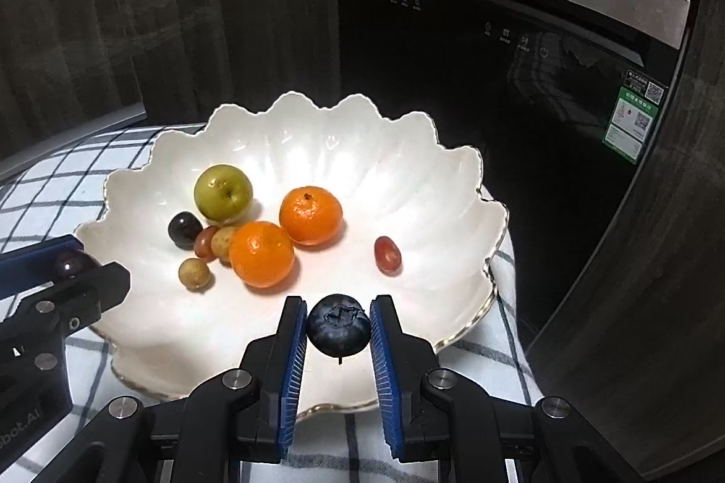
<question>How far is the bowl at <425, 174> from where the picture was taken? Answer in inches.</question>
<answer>11.4 inches</answer>
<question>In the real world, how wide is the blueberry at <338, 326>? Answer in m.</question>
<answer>0.020 metres</answer>
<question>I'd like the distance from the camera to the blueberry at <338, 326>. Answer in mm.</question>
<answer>114 millimetres</answer>
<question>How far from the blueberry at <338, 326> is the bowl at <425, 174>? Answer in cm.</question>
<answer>19.8 centimetres</answer>
